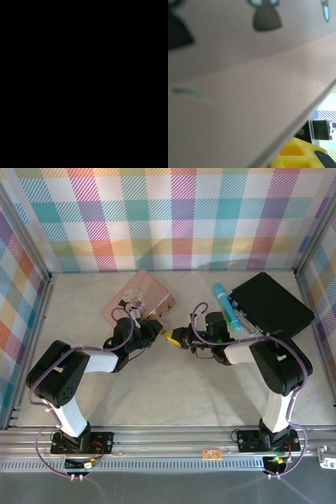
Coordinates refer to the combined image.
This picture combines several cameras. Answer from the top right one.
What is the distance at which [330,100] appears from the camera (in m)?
0.663

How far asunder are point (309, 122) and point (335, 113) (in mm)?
589

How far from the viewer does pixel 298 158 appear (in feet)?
0.187

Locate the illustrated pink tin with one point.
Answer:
(235, 105)

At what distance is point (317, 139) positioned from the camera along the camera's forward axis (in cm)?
16.0

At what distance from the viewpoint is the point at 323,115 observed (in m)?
0.658

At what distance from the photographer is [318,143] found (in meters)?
0.159

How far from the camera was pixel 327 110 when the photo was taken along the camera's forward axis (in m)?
0.657

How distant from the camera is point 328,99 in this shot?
66.8cm

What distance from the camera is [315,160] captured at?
5.4 cm

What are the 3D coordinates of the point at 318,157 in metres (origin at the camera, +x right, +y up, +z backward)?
(0.028, -0.031, -0.056)

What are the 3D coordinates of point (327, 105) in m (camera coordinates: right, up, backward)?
(0.375, -0.105, -0.663)
